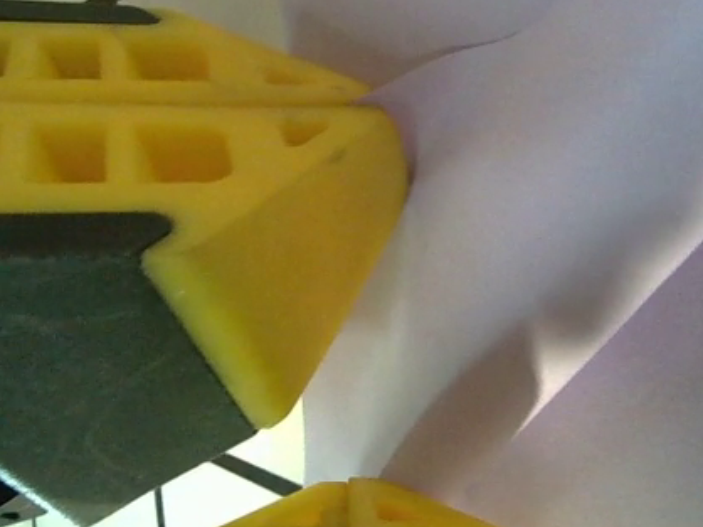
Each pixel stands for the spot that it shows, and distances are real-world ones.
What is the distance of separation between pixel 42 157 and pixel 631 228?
64mm

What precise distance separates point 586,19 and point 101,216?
0.055 meters

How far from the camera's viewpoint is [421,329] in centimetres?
9.5

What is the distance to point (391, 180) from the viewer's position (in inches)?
3.47

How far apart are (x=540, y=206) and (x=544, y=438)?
29 millimetres

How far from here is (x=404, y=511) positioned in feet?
0.262

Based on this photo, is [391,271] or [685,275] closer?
[685,275]

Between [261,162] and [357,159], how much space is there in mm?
13

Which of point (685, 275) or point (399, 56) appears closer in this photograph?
point (685, 275)

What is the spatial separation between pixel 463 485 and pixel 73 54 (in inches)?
3.11

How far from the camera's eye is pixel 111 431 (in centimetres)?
7.6

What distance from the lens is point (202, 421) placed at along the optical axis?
0.080 metres

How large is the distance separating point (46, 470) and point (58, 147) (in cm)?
3.9

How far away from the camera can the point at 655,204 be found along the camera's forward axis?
70mm

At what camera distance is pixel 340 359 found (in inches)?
4.22

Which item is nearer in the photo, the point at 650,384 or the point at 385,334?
the point at 650,384

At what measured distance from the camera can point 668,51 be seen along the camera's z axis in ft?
0.221

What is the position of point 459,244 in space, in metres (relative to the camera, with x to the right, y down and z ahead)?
(0.014, -0.002, 0.088)

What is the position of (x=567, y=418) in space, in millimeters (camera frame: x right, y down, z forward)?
(26, 19, 80)

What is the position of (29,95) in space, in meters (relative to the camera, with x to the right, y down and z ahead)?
(-0.038, -0.020, 0.076)

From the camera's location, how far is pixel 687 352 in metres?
0.069
